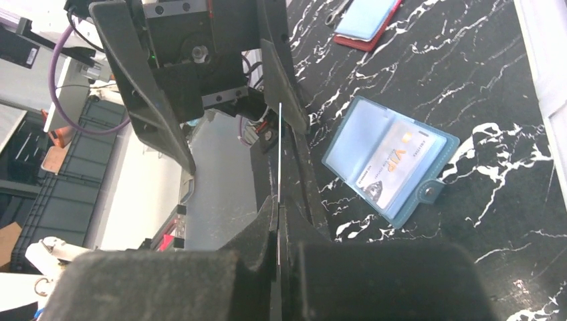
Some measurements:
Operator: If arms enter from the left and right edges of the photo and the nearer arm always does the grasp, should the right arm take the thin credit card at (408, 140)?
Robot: yes
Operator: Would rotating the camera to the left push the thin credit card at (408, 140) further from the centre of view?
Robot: yes
